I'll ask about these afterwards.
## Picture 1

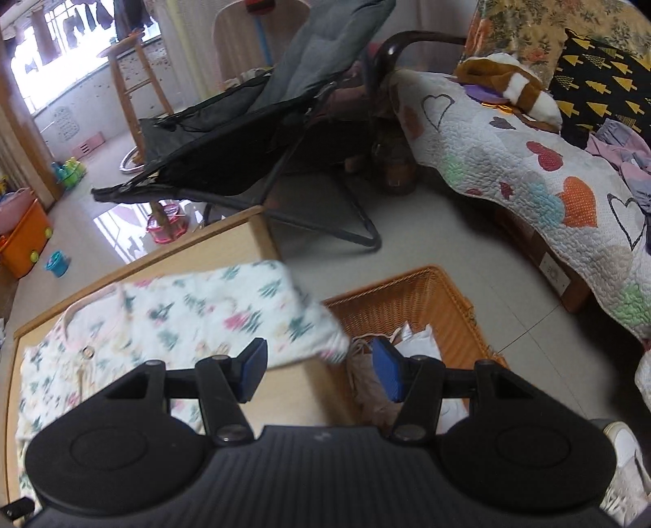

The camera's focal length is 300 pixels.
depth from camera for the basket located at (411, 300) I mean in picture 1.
0.673 m
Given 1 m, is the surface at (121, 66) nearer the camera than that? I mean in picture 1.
no
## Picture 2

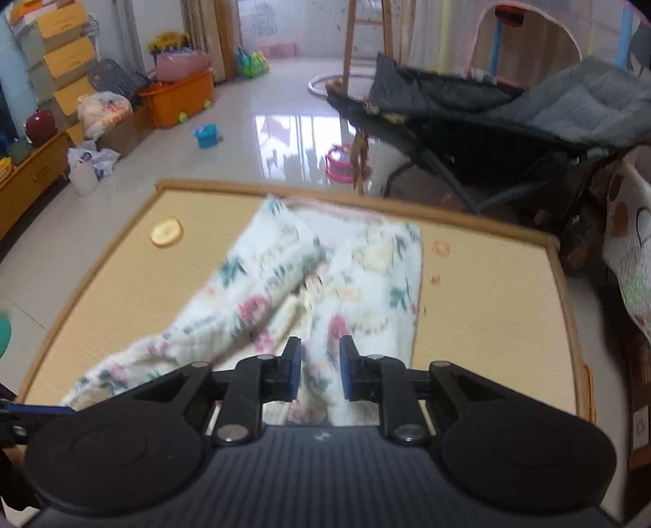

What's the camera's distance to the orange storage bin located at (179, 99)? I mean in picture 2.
1.595 m
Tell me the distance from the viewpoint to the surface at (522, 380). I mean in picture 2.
0.179 m
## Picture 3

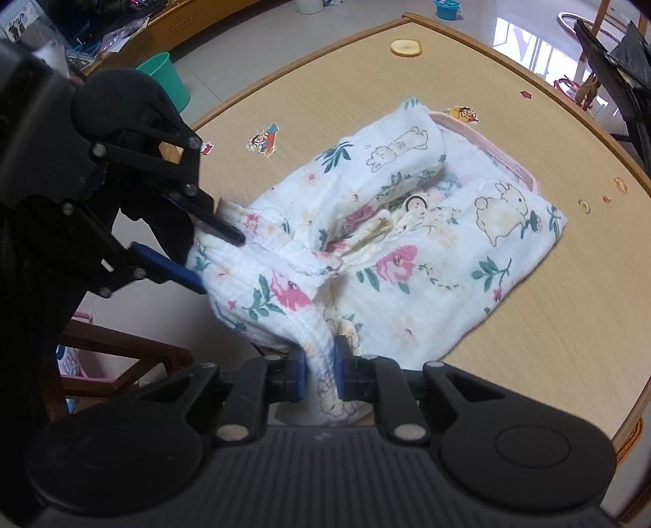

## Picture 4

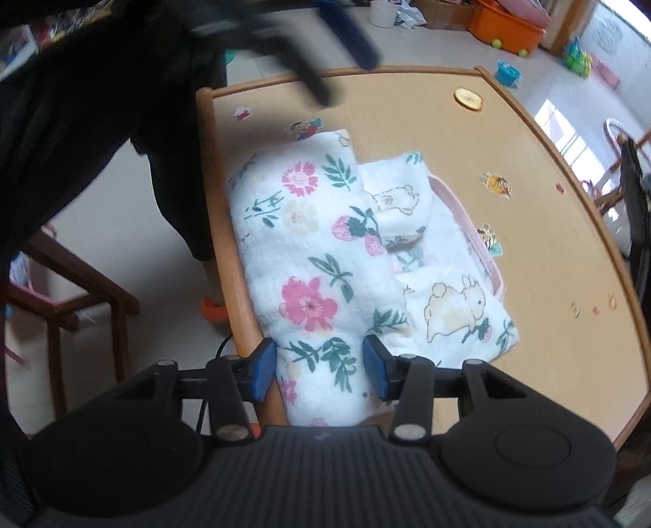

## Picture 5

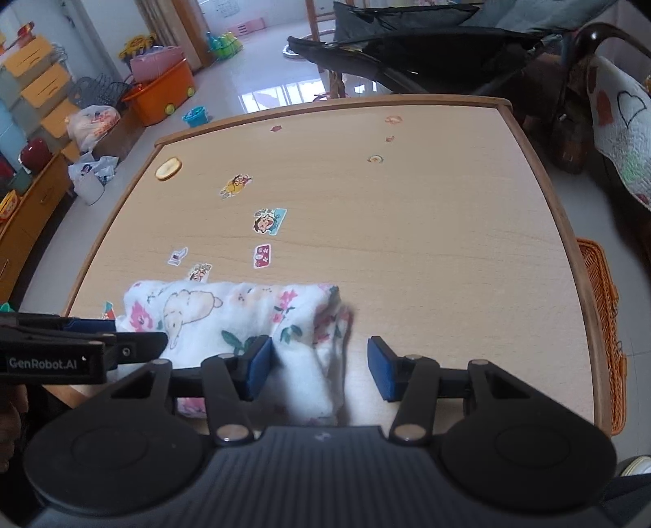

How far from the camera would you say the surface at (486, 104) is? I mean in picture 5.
0.278 m
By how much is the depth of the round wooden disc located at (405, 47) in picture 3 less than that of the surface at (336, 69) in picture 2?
2.203 m
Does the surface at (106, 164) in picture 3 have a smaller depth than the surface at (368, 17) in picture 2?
yes
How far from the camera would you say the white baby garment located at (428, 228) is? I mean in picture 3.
0.181 m
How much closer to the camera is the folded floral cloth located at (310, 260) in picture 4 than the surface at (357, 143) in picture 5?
0.120 m
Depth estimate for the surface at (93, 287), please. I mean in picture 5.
0.269 m
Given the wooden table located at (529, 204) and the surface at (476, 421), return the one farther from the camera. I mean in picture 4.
the wooden table located at (529, 204)
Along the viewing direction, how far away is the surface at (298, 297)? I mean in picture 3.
0.150 m
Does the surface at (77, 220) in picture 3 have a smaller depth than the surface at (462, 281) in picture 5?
yes
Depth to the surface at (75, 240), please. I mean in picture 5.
1.192 m
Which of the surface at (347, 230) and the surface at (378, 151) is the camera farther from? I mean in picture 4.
the surface at (378, 151)
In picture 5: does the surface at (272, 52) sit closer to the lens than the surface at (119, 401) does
no
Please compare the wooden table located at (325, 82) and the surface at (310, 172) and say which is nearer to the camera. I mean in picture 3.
the surface at (310, 172)
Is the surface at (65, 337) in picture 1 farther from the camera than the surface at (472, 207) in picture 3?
yes
